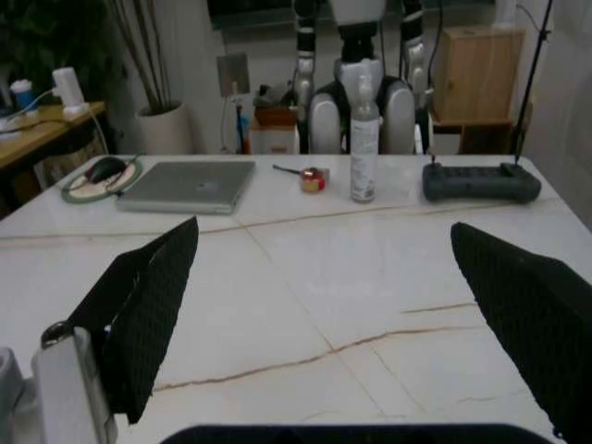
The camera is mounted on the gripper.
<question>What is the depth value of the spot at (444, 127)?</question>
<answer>It's about 192.2 centimeters away.</answer>
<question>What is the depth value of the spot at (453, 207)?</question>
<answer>It's about 60.5 centimeters away.</answer>
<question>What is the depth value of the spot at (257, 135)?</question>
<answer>It's about 228.9 centimeters away.</answer>
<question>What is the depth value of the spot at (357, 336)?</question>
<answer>It's about 41.8 centimeters away.</answer>
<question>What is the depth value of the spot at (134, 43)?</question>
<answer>It's about 221.1 centimeters away.</answer>
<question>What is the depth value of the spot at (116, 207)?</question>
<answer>It's about 74.3 centimeters away.</answer>
